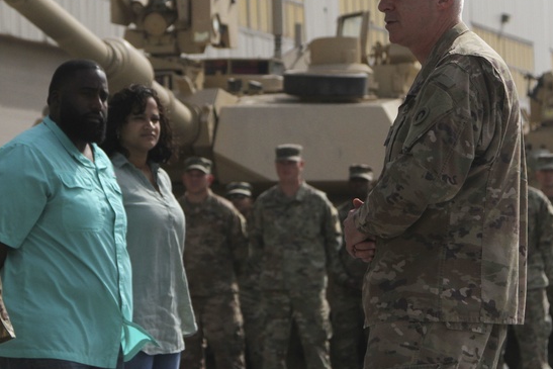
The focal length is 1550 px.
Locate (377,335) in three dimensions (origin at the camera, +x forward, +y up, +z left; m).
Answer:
(4.26, -0.41, -0.28)

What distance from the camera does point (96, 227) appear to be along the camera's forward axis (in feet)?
17.2

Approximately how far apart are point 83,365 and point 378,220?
4.47 feet

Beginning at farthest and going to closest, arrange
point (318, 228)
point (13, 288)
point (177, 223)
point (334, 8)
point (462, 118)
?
point (334, 8) > point (318, 228) > point (177, 223) > point (13, 288) > point (462, 118)

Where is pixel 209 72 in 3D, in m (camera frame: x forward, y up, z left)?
(14.66, 1.06, 0.63)

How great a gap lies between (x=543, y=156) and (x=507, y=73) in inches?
297

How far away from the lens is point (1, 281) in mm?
5024

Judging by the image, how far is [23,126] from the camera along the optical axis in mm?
20975

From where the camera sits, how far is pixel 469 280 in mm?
4195

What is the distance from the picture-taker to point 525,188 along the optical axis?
177 inches

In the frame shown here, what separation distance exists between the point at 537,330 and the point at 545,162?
4.59 feet

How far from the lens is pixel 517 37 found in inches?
1509

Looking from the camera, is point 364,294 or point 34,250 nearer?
point 364,294

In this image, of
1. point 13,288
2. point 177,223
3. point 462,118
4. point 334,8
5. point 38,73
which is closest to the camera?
point 462,118

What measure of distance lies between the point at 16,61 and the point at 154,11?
7.62 meters

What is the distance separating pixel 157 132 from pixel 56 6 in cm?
530

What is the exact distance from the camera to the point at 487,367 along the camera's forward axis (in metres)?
4.34

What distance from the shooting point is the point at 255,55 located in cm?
2672

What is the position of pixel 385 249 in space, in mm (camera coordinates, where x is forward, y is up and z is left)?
(4287, -179, -302)

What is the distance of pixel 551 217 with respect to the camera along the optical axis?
1086cm

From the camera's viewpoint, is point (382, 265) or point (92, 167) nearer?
point (382, 265)

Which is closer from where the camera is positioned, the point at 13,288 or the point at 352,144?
the point at 13,288

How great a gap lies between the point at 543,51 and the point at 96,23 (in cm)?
2012
